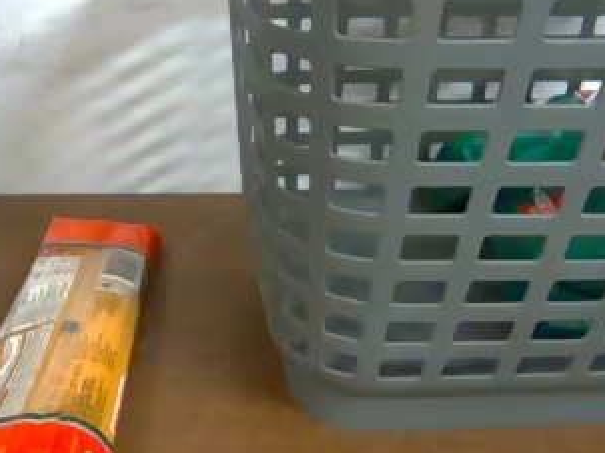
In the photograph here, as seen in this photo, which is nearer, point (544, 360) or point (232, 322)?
point (544, 360)

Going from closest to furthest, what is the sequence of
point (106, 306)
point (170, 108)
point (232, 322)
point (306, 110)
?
1. point (306, 110)
2. point (106, 306)
3. point (232, 322)
4. point (170, 108)

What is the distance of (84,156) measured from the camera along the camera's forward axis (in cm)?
59.2

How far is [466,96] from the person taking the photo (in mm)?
250

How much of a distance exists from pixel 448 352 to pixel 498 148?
0.106 metres

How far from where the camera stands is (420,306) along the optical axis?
0.291m

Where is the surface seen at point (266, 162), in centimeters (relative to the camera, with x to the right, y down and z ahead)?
(-1.6, -2.6, 27.7)

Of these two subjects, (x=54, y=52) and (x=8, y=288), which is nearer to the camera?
(x=8, y=288)

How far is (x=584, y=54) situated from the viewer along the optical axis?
238 millimetres

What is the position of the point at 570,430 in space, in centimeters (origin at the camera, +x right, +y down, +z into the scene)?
(14.1, 11.0, 36.5)

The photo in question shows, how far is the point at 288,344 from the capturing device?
0.335m

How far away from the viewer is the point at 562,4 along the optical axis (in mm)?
268

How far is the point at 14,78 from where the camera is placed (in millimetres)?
550

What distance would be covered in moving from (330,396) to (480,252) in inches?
4.31

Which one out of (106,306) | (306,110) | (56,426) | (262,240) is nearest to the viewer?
(306,110)

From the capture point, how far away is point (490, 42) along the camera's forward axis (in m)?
0.230

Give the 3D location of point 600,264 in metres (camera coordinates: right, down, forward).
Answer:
(0.120, 0.017, 0.288)

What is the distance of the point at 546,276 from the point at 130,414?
0.714ft

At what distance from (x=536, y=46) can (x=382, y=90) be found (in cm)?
5.0

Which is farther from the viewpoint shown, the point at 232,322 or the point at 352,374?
the point at 232,322

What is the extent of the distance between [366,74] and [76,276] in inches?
9.46

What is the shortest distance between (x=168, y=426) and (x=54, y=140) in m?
0.346

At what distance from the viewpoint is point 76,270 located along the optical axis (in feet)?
1.324
